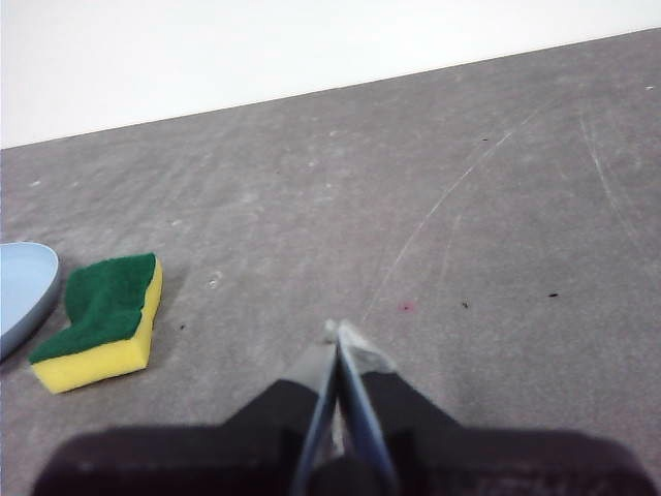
How far apart, point to point, are the sponge at (101, 321) and the plate at (21, 290) in centimetres? Use a full sentence.
=> In the real scene, the sponge at (101, 321) and the plate at (21, 290) are separated by 16.2 cm, point to point.
How far apart, point to point, are the spot at (54, 312) and the spot at (75, 238) in centimetres? Use a full sentence.
=> In the real scene, the spot at (54, 312) and the spot at (75, 238) are separated by 12.9 cm, point to point.
How far apart, point to point, are the spot at (390, 27) and the spot at (590, 242) in centimetres? Use a full sentence.
=> In the real scene, the spot at (390, 27) and the spot at (590, 242) are separated by 50.9 cm, point to point.
How far apart, point to point, are the spot at (419, 476) and the spot at (581, 53) in centimetres? Use a full sentence.
=> In the real scene, the spot at (419, 476) and the spot at (581, 53) are separated by 73.4 cm, point to point.
Report the depth value at the sponge at (101, 321). Measure in centimetres. Use a full sentence.
=> The sponge at (101, 321) appears at a camera distance of 30.1 cm.
Which one is more distant from the lens: the spot at (590, 242) or the plate at (21, 290)? Use a full sentence.
=> Checking the spot at (590, 242) against the plate at (21, 290), the farther from the camera turns out to be the plate at (21, 290).
Figure out whether the spot at (75, 238) or the spot at (581, 53) is nearer the camera. Use a full sentence.
=> Comparing how far the spot at (581, 53) and the spot at (75, 238) are from the camera, the nearer is the spot at (75, 238).
